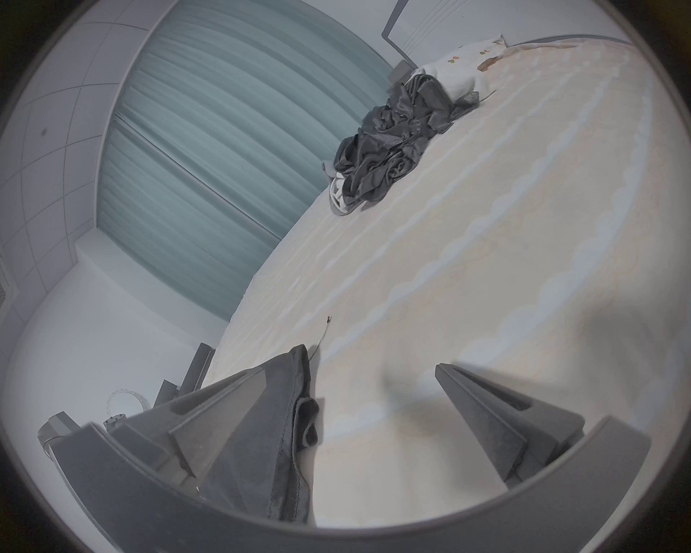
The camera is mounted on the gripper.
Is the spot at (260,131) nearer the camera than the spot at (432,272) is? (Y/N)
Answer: N
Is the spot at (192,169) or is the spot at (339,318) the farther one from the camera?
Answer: The spot at (192,169)
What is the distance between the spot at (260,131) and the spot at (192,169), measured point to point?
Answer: 728 millimetres
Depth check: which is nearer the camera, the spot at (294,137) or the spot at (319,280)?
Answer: The spot at (319,280)
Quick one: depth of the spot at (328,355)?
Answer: 183 millimetres
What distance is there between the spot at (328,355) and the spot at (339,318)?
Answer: 43 millimetres
